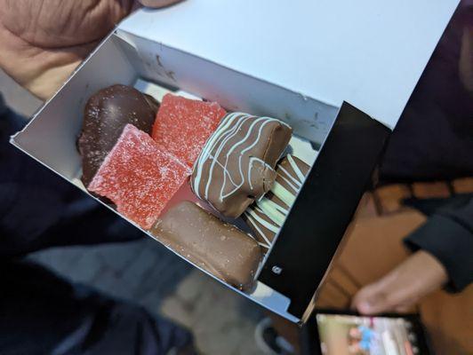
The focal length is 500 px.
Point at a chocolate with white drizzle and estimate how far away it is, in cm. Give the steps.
Location: (239, 161)
Opposite edges: (209, 202), (271, 118)
Apparent size = sqrt((271 - 209)^2 + (202 - 118)^2) = 104 px
Physical size ≈ 3.7 cm
Depth = focal length * physical size / apparent size = 500 * 3.7 / 104 = 17.8 cm
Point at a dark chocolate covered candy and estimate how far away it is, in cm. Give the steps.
Location: (210, 243)
Opposite edges: (164, 216), (255, 271)
Apparent size = sqrt((255 - 164)^2 + (271 - 216)^2) = 106 px
Physical size ≈ 3.8 cm
Depth = focal length * physical size / apparent size = 500 * 3.8 / 106 = 17.9 cm
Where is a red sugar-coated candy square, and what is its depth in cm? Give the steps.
Location: (139, 177)
Opposite edges: (126, 125), (150, 227)
Apparent size = sqrt((150 - 126)^2 + (227 - 125)^2) = 105 px
Physical size ≈ 4.0 cm
Depth = focal length * physical size / apparent size = 500 * 4.0 / 105 = 19.0 cm
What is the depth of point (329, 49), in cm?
17.1
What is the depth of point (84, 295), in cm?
23.7
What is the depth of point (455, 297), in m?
0.215
